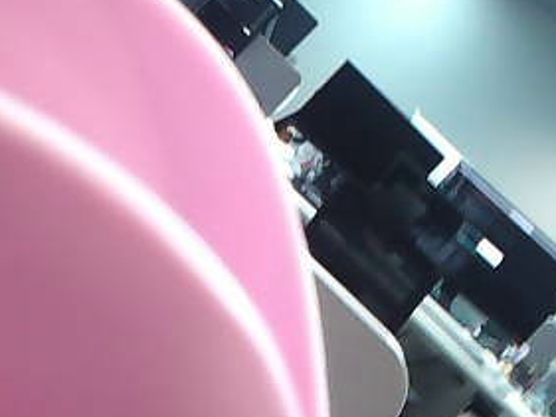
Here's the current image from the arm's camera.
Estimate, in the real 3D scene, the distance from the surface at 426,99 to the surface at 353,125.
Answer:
1.1 meters
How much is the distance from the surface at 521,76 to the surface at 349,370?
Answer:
3.7 meters
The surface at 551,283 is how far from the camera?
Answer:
3.4 meters
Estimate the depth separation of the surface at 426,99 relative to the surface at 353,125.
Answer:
1.0 meters
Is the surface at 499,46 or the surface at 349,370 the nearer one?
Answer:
the surface at 349,370
